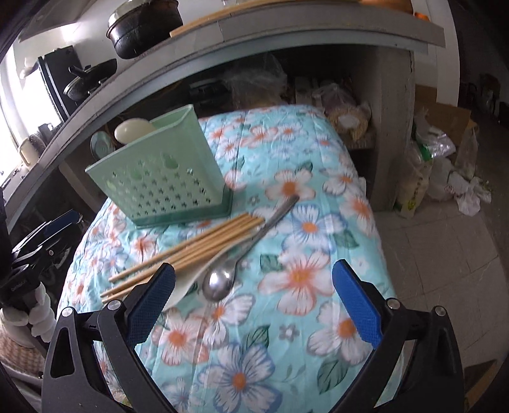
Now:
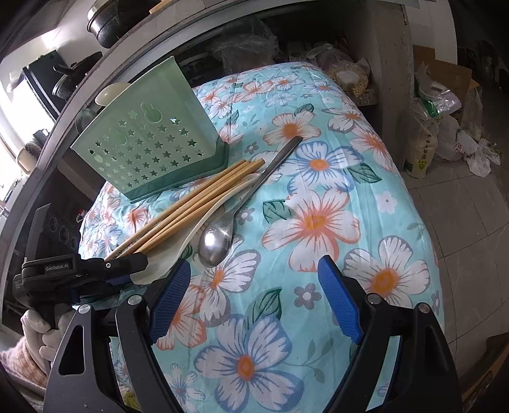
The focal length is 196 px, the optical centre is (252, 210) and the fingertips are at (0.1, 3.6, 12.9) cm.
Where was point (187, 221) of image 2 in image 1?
[195, 262]
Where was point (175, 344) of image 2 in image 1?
[181, 361]
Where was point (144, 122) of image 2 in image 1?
[161, 167]
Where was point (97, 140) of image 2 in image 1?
[113, 172]
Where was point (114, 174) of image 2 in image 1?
[125, 202]
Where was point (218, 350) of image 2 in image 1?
[218, 368]
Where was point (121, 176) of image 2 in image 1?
[131, 205]
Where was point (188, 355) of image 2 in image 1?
[192, 370]
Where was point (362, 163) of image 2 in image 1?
[346, 230]
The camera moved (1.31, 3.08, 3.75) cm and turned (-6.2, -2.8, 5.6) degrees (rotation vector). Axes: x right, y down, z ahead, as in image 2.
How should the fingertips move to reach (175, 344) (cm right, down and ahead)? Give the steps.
In image 1: (181, 361)
Lens distortion: significant, but it mostly cancels in the depth
Without the rotation = (181, 361) rotated by (6.2, 2.8, -5.6) degrees = (209, 333)
Disparity in x = 209 - 175 = 34 px
Pixels from centre = 209 - 252 = -43 px
Depth = (focal length * move right - pixels from centre * move ahead) / disparity = (196 * 1.31 - (-43) * 3.75) / 34 = (256.76 - (-161.25)) / 34 = 418.01 / 34 = 12.3 cm
Right of the camera ~ -6.2 cm
Down from the camera ~ 11.0 cm
Offset = (right, down, depth) - fingertips = (-6.2, 11.0, 12.3) - (0.1, 3.6, 12.9) = (-6.3, 7.4, -0.6) cm
Between the fingers? no
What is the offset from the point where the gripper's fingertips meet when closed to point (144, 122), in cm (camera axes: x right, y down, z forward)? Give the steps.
In image 1: (161, 167)
Lens distortion: too large to triangulate
Depth ~ 17.0 cm
Right of the camera ~ -11.4 cm
Down from the camera ~ -9.3 cm
Offset = (right, down, depth) - fingertips = (-11.4, -9.3, 17.0) - (0.1, 3.6, 12.9) = (-11.5, -12.9, 4.1) cm
Between the fingers? no
